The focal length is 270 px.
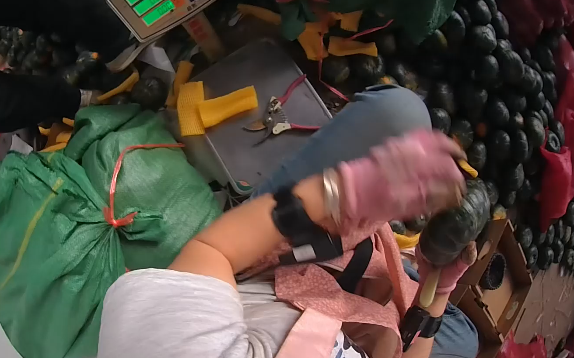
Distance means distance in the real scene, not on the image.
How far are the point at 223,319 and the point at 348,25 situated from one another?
2.135 feet

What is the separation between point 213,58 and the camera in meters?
0.671

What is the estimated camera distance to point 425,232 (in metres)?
0.277

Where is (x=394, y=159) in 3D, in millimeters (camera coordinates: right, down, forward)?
(101, -19, 235)

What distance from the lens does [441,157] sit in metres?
0.224

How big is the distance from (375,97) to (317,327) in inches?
10.72

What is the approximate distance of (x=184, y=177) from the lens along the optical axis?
57.3 cm

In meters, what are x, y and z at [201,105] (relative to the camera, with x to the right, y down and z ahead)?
(-0.198, -0.180, 0.603)

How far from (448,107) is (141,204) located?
0.840m

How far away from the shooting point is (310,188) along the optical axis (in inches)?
10.64

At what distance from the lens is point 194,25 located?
21.04 inches

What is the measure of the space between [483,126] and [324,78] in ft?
1.700

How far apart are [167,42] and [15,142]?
1.906ft

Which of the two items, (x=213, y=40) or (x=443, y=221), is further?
(x=213, y=40)

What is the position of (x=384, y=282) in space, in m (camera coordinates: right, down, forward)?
(0.170, 0.167, 0.405)

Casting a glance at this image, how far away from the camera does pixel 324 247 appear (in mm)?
275

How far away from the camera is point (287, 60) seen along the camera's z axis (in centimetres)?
64.5

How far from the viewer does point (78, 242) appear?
1.121 feet

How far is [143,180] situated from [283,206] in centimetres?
35.6
